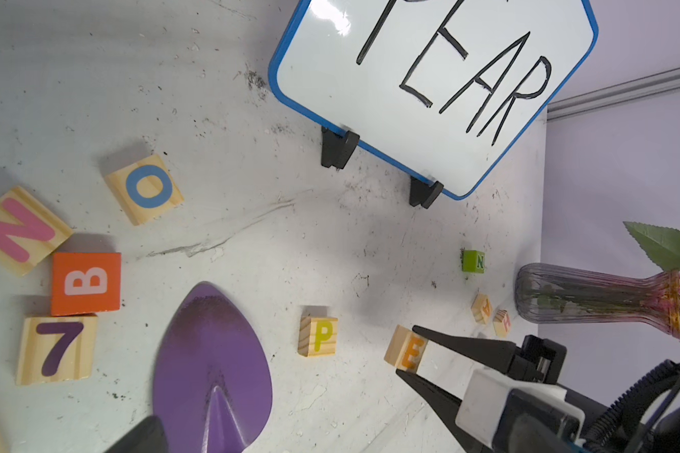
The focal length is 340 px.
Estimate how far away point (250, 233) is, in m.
0.260
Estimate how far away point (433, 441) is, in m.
0.429
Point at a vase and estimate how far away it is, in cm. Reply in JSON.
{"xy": [560, 293], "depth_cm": 58.9}
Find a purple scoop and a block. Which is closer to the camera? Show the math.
Purple scoop: pixel (213, 389), depth ≈ 21.3 cm
Block: pixel (16, 230), depth ≈ 16.0 cm
Compare the depths: 16.0 < 21.3
Answer: block
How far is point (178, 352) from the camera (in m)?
0.213
